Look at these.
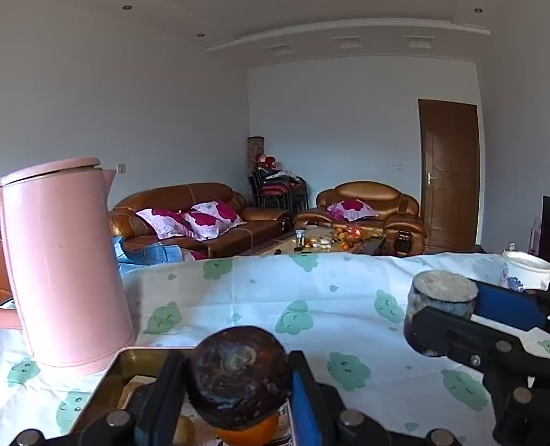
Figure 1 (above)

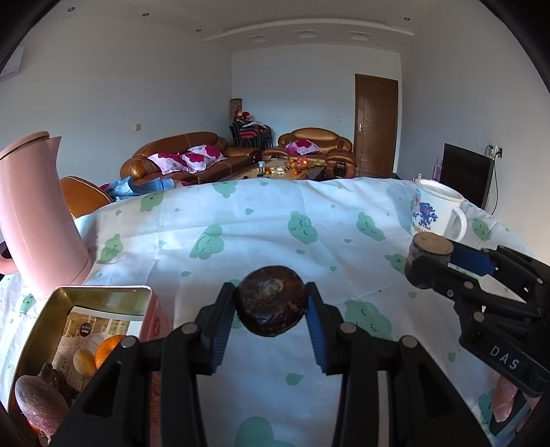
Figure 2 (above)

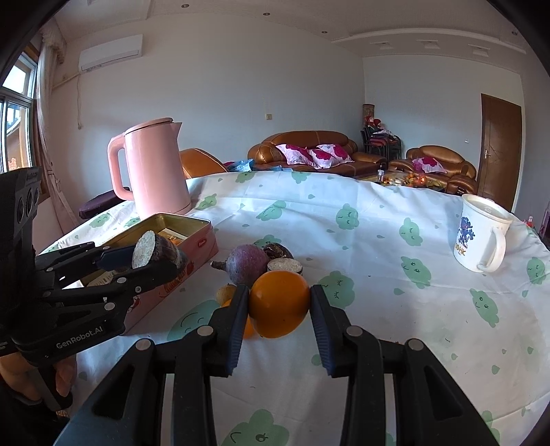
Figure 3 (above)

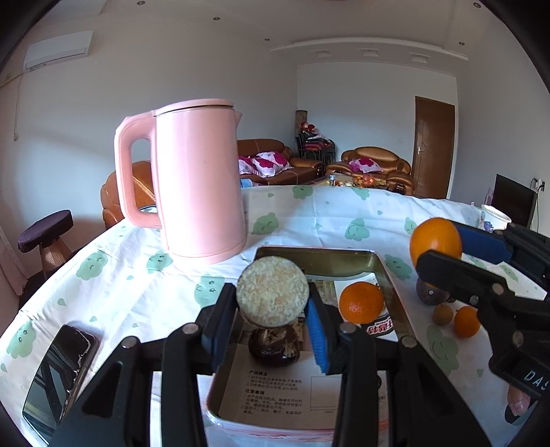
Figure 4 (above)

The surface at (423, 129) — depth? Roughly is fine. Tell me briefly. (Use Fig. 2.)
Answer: 2.3 m.
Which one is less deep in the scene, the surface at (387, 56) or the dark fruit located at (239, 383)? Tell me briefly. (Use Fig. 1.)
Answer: The dark fruit located at (239, 383), it seems.
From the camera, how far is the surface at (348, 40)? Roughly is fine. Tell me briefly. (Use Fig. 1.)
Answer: 3.6 m from the camera.
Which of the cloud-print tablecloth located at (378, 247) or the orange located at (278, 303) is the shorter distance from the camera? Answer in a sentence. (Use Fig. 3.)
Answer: That's the orange.
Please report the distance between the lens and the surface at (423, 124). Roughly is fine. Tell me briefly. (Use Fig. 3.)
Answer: Roughly 2.8 m.
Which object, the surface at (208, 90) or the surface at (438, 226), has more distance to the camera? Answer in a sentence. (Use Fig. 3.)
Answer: The surface at (208, 90) is the more distant one.
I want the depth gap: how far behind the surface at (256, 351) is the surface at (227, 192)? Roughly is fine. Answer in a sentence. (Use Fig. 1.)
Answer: My estimate is 3.7 m.
